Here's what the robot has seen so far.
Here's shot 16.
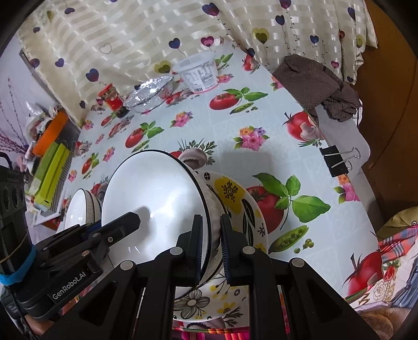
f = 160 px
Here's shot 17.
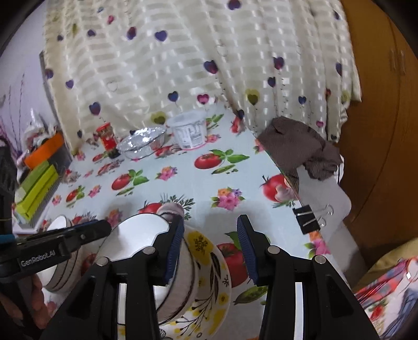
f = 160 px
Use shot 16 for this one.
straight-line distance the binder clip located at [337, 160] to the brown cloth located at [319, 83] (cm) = 44.0
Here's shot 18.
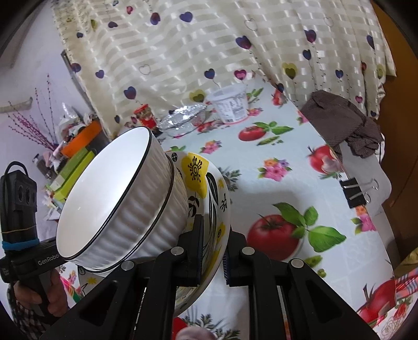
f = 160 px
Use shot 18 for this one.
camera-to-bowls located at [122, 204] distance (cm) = 6.7
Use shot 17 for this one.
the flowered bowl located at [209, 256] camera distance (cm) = 16.5
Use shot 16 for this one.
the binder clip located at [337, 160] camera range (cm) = 17.9
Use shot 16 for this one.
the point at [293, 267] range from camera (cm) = 6.0
